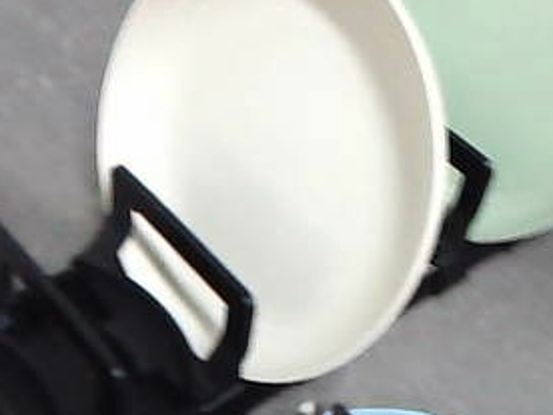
**distance from camera to the surface at (81,285)?
1) 1.510 meters
2) 0.839 meters
3) 0.466 meters**
3) 0.466 meters

**Checking: how far is the surface at (163,327) from my camera right now?
1) 0.449 meters
2) 0.832 meters**
1) 0.449 meters

**How far away from the viewer does the surface at (21,223) sit?
1) 0.520 meters
2) 0.274 meters**
1) 0.520 meters

